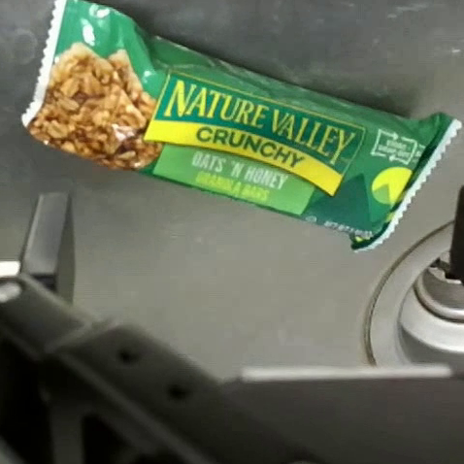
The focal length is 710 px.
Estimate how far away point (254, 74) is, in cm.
23.3
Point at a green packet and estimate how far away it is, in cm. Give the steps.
Position in the image: (143, 106)
Opposite edges: (41, 67), (419, 187)
Apparent size = √((419 - 41)² + (187 - 67)²) = 397 px
True size ≈ 13.2 cm
Distance = focal length × true size / apparent size = 710 × 13.2 / 397 = 23.6 cm
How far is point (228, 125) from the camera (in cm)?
22.1
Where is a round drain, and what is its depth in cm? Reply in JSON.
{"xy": [431, 326], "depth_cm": 30.9}
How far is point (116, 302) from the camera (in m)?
0.281
